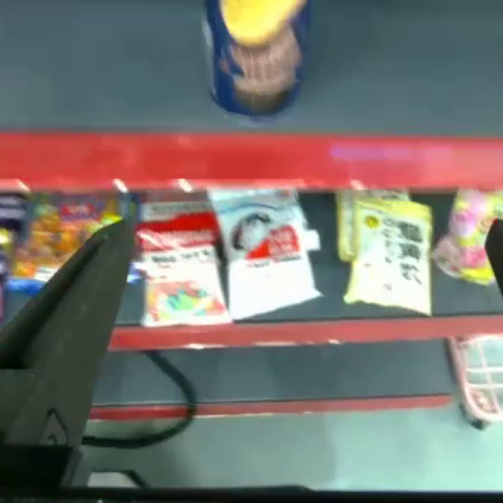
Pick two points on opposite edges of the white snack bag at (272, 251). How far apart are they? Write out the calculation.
Actual size: about 11.7 cm
Opposite edges: (228, 259), (304, 246)
Size in pixels = sqrt((304 - 228)^2 + (259 - 246)^2) = 77 px
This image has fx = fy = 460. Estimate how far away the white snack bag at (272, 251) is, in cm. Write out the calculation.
Distance = focal length * actual size / size in pixels = 460 * 11.7 / 77 = 69.9 cm
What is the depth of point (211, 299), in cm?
68.1
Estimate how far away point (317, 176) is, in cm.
33.4
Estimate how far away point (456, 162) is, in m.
0.34
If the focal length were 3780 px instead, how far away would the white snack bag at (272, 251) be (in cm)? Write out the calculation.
Distance = focal length * actual size / size in pixels = 3780 * 11.7 / 77 = 574.4 cm
